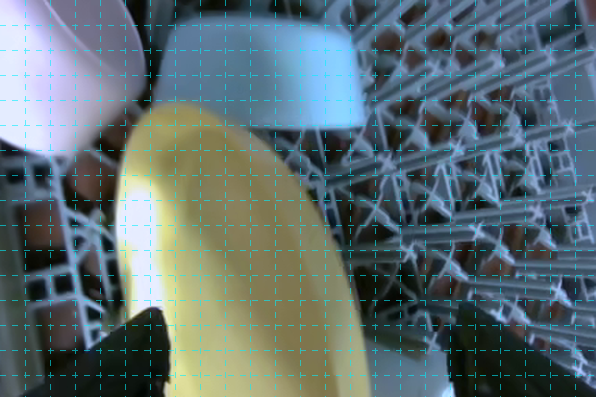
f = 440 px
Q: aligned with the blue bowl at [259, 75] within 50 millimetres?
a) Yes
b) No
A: a
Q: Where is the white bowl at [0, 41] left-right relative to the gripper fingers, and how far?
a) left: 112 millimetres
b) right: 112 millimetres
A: a
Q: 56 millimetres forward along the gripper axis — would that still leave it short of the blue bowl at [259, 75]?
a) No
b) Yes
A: b
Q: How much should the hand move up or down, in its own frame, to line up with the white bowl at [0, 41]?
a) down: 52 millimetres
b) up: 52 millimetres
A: b
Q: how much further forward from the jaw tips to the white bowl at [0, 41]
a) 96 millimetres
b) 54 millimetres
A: a
